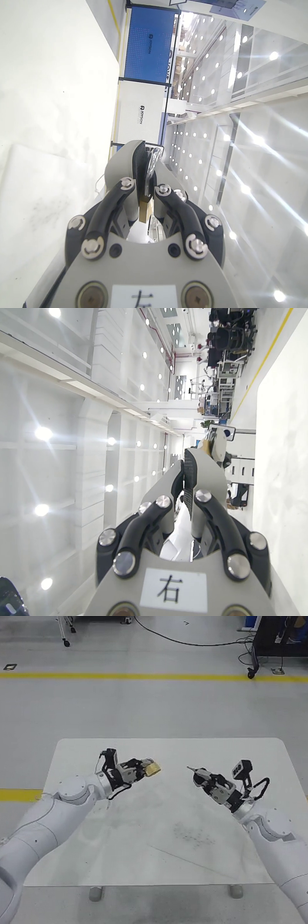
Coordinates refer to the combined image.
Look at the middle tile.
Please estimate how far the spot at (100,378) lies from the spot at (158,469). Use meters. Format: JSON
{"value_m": 4.43}

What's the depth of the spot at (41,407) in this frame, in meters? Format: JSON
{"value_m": 3.15}

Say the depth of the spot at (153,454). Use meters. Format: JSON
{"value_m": 6.98}

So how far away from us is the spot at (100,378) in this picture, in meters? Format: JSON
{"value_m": 3.95}

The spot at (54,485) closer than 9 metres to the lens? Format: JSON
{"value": true}

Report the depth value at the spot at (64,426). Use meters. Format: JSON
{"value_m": 3.59}

